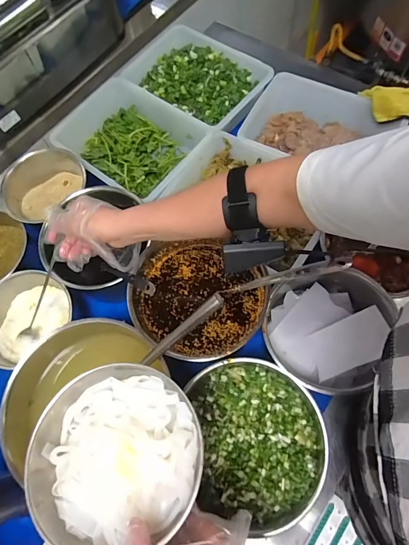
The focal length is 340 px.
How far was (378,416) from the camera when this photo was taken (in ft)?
0.901

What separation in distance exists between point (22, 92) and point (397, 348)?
0.939 metres

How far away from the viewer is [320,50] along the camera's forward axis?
1607 millimetres

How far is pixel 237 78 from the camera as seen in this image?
71.3 cm

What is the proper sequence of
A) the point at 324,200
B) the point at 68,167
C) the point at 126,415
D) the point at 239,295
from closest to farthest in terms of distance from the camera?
1. the point at 324,200
2. the point at 126,415
3. the point at 239,295
4. the point at 68,167

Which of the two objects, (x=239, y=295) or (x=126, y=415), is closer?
(x=126, y=415)

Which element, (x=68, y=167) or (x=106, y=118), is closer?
(x=68, y=167)

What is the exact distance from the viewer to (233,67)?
0.717 metres

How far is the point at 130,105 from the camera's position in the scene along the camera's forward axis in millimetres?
712

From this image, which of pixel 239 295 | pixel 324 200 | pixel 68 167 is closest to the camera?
pixel 324 200

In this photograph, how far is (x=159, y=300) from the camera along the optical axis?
20.18 inches

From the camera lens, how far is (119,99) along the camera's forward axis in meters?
0.704

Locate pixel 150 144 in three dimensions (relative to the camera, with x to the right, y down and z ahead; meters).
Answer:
(-0.113, -0.267, 0.706)

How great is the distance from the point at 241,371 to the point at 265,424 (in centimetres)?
7.9

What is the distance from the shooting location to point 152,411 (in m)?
0.337

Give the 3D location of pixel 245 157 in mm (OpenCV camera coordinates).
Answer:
(78, -217, 642)

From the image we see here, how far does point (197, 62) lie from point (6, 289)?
0.600 m

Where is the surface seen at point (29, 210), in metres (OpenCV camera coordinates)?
(-0.332, -0.118, 0.642)

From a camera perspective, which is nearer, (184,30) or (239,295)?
(239,295)

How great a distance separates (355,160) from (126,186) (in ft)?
1.568

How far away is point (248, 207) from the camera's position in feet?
1.135

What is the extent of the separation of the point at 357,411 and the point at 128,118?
0.677 meters

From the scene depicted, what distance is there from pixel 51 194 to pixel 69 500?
0.536 metres
